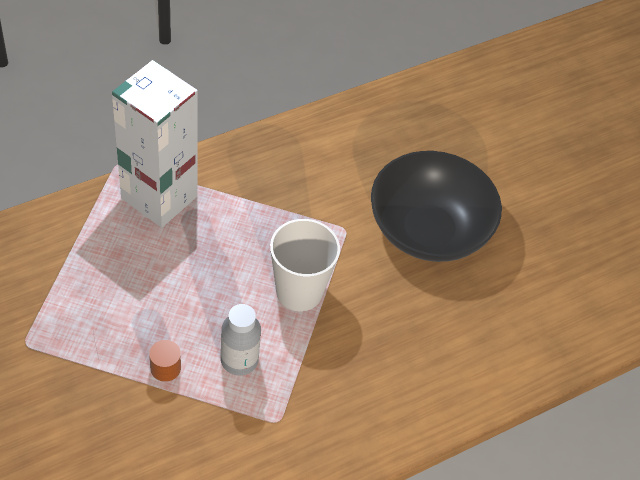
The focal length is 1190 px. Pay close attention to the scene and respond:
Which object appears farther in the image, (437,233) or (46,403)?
(437,233)

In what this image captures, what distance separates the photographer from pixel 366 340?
1.423 metres

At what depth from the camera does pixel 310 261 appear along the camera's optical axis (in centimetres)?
144.5

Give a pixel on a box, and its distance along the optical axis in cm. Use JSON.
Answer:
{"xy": [157, 142], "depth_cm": 135.3}

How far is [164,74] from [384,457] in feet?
1.652

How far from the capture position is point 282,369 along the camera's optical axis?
1388mm

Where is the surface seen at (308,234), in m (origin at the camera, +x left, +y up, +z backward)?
(0.014, 0.007, -1.413)

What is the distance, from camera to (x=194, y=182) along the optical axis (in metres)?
1.491

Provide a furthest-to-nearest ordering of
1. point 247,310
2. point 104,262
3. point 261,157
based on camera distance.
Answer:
point 261,157 → point 104,262 → point 247,310

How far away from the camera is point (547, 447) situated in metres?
2.290

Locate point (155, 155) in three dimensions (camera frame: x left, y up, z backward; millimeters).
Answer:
(191, 98, -1376)

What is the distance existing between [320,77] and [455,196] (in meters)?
1.305

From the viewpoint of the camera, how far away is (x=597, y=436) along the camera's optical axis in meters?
2.313

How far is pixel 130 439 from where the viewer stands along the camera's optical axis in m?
1.323

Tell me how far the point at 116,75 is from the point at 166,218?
52.72 inches

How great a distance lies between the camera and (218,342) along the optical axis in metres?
1.402

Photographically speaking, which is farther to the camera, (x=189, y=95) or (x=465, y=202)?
(x=465, y=202)

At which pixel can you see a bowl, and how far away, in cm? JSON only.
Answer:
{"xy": [435, 205], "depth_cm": 154.4}

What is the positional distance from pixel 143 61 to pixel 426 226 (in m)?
1.427
